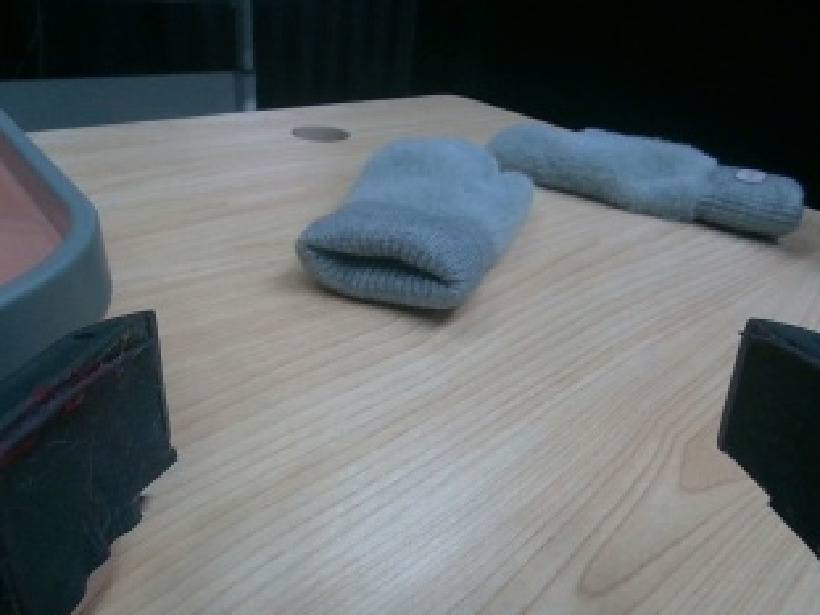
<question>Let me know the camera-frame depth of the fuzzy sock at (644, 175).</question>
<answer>about 40.1 cm</answer>
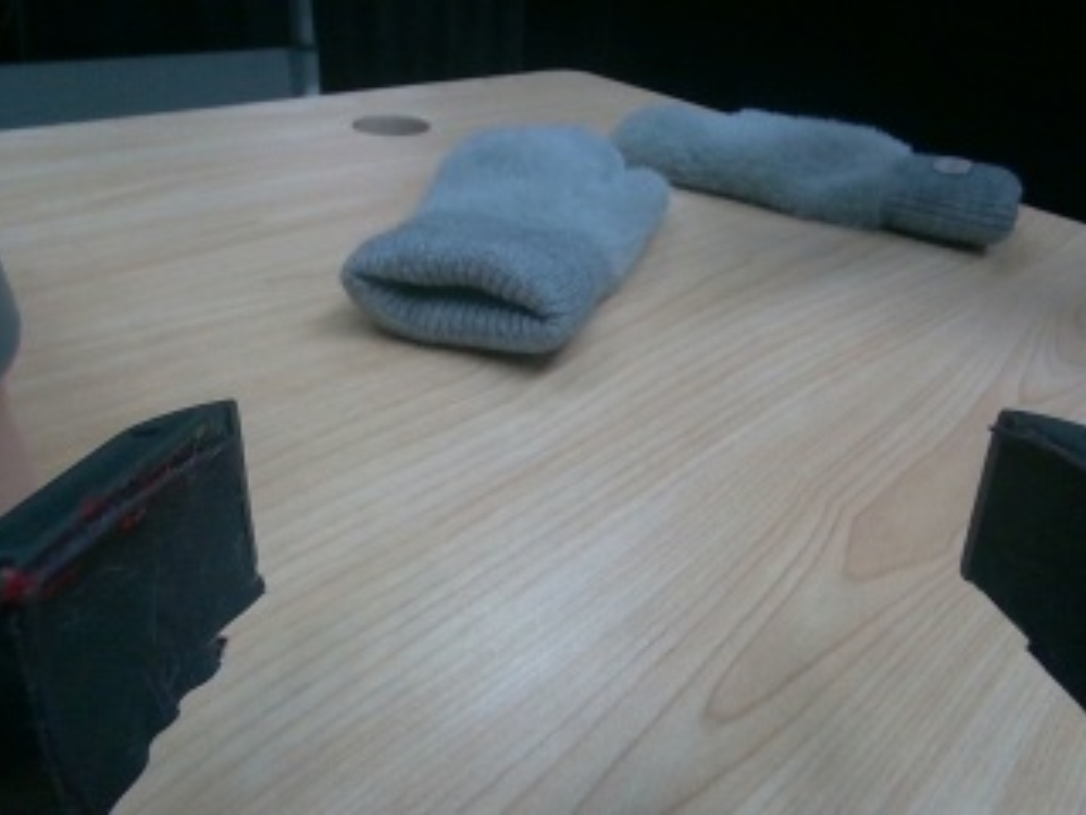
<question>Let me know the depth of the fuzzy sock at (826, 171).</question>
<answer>about 39.2 cm</answer>
